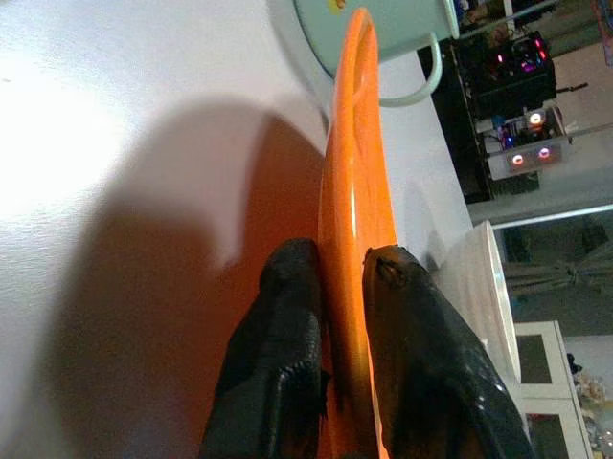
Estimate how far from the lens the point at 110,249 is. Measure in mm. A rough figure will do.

94 mm

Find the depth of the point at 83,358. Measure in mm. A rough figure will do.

84 mm

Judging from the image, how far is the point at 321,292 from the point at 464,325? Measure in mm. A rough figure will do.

29 mm

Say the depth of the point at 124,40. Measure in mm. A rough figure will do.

109 mm

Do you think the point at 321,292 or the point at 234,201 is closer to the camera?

the point at 321,292

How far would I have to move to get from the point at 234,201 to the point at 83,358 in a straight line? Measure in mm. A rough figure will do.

69 mm

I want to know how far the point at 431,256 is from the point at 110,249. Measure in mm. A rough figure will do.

362 mm

